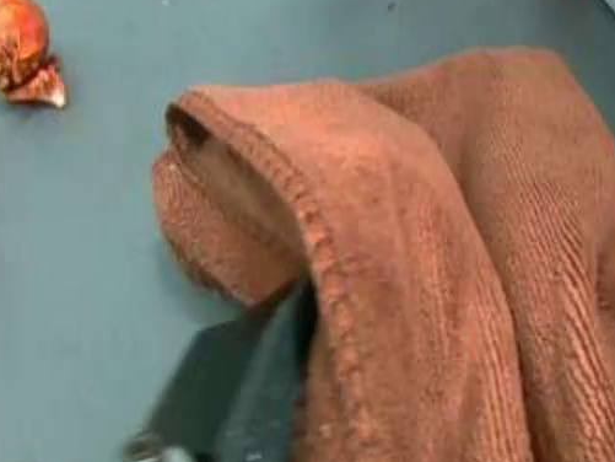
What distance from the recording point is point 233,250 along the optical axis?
151 mm

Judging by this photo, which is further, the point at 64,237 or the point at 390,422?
the point at 64,237

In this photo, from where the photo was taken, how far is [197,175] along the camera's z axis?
15.8 cm

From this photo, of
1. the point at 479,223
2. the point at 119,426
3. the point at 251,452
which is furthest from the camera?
the point at 119,426

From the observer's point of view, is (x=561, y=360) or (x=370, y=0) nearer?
(x=561, y=360)

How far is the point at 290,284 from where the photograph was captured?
4.61 inches

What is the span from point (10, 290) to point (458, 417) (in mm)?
152

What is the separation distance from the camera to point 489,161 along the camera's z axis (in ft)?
0.464

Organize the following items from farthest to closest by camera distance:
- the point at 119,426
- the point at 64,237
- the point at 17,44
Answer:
the point at 17,44 → the point at 64,237 → the point at 119,426

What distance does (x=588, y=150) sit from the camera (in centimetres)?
13.8

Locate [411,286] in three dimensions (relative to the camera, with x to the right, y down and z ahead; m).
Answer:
(0.019, 0.007, 0.106)

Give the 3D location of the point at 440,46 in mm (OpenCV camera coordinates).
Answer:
(57, -60, 256)

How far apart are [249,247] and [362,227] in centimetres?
4.5

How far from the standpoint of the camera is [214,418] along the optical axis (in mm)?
88

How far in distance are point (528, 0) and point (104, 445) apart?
225mm

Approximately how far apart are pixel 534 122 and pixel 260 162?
0.071 meters

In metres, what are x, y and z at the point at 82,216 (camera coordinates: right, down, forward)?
(-0.074, -0.003, 0.220)

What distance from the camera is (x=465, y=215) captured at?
123mm

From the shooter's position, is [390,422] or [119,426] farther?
[119,426]

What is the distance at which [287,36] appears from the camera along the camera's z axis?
0.291m

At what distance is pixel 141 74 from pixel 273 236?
17.5 cm

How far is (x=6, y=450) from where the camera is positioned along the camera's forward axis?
15.6cm
